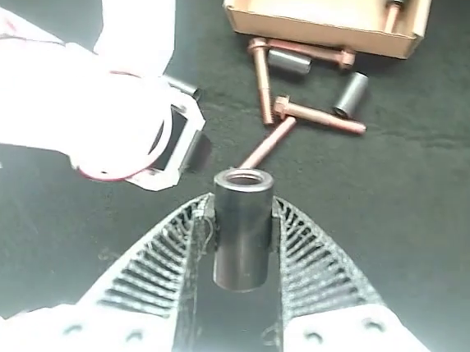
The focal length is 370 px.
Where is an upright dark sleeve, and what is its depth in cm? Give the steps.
Location: (242, 241)
Edge pixels: (244, 169), (244, 291)
Apparent size = 291 - 169 = 122 px
Physical size: about 4.1 cm
Depth = focal length * physical size / apparent size = 370 * 4.1 / 122 = 12.4 cm
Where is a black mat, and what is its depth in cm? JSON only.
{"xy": [414, 205], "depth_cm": 28.7}
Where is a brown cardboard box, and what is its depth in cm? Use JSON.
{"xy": [315, 27], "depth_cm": 29.0}
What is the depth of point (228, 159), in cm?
32.4
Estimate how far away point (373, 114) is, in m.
0.31
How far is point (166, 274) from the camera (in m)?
0.09
